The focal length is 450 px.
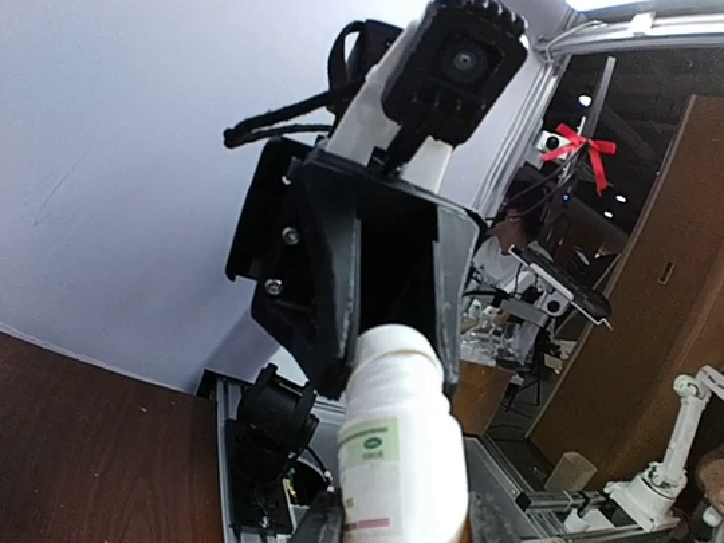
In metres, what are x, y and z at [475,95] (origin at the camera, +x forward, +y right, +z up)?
(0.142, 0.038, 0.060)

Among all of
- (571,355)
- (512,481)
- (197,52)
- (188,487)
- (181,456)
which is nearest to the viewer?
(188,487)

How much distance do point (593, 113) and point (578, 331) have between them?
9.539ft

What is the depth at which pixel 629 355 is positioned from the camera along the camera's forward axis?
234.7 centimetres

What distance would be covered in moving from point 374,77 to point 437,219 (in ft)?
0.20

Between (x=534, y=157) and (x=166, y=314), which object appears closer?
(x=166, y=314)

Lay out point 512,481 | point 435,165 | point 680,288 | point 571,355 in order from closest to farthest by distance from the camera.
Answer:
point 435,165, point 512,481, point 680,288, point 571,355

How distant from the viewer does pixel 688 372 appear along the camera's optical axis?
6.660ft

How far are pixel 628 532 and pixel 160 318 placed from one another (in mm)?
895

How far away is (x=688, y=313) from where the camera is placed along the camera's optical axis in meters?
2.03

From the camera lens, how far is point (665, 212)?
2392 millimetres

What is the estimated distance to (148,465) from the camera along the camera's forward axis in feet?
1.47

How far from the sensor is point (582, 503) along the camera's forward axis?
0.72 m

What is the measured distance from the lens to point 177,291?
0.64 metres

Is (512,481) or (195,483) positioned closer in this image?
(195,483)

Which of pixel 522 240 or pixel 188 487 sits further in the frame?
pixel 522 240

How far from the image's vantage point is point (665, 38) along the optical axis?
1.352ft

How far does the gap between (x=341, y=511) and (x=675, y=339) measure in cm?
265.3

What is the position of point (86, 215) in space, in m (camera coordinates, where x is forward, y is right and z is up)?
(0.566, -0.397, 0.082)

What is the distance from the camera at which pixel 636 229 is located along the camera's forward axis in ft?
8.54

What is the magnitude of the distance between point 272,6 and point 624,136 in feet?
12.60

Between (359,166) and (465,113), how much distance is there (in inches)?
1.82

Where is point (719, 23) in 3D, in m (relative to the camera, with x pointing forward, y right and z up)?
(0.334, 0.385, 0.280)
